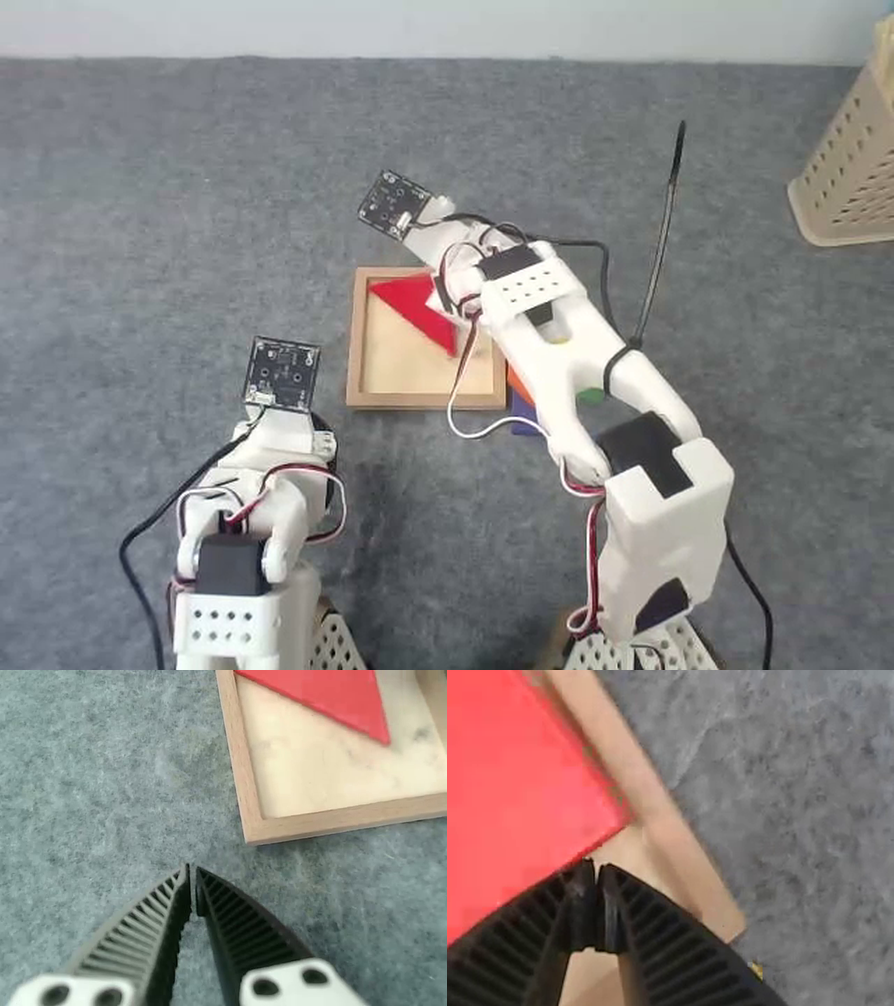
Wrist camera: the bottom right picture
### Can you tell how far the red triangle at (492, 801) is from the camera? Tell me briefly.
Somewhere near 134 millimeters.

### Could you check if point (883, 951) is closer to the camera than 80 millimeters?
no

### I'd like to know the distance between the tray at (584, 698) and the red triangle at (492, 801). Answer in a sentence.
That's roughly 37 millimeters.

